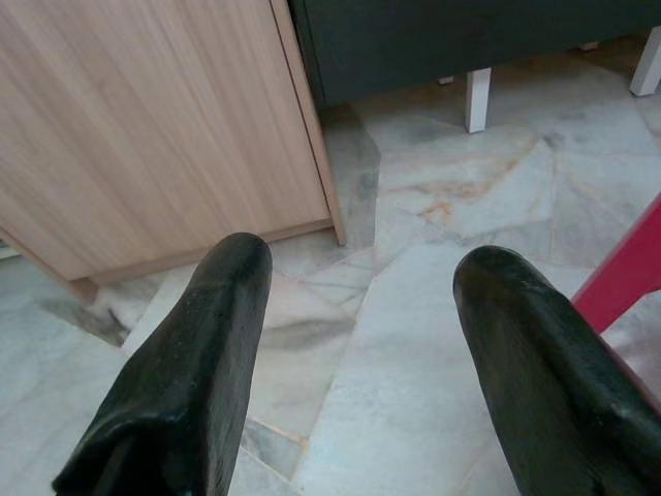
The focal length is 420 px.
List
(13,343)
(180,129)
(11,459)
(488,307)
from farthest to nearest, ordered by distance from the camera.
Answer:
(13,343), (11,459), (180,129), (488,307)

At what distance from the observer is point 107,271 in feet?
2.820

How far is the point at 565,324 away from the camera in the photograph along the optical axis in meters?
0.067

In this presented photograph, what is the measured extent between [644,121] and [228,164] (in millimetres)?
960

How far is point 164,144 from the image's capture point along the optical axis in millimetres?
640

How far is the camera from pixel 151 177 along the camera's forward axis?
682 millimetres

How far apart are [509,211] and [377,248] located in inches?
11.38

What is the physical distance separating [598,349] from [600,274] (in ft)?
1.582

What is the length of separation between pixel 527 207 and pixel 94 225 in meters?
0.845

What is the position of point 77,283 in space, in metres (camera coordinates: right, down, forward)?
(-0.536, 0.076, 0.868)

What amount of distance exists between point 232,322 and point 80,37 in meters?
0.593

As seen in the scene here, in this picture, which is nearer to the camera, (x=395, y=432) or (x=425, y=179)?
(x=395, y=432)

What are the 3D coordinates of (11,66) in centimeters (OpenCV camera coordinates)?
(-40.5, -22.7, 52.2)

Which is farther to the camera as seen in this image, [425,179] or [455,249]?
[425,179]

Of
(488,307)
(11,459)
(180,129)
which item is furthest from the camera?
(11,459)

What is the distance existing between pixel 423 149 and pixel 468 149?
0.106 metres

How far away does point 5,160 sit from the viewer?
2.031 ft

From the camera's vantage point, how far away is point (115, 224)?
749mm

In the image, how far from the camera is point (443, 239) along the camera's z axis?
0.857 metres

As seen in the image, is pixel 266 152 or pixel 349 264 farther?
pixel 349 264

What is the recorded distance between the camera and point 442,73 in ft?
2.643

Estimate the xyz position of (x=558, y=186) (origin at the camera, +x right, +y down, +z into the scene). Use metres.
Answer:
(0.482, -0.131, 0.895)

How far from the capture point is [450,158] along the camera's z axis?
1005 mm
